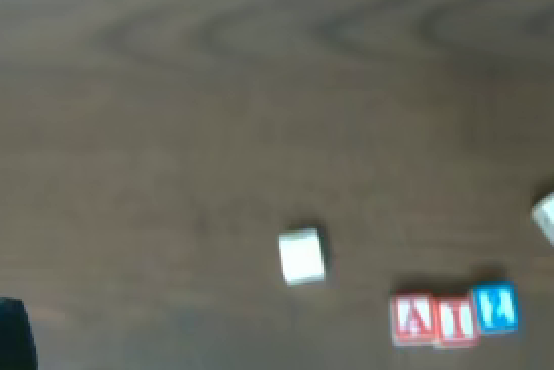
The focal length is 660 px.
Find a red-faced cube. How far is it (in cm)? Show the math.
Pixel: (411, 306)
Endpoints: (411, 296), (414, 345)
Apparent size = sqrt((414 - 411)^2 + (345 - 296)^2) = 49 px
True size ≈ 3.5 cm
Distance from the camera = focal length * true size / apparent size = 660 * 3.5 / 49 = 47.1 cm
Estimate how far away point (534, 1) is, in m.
0.636
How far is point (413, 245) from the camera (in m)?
0.539
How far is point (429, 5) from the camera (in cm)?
63.3
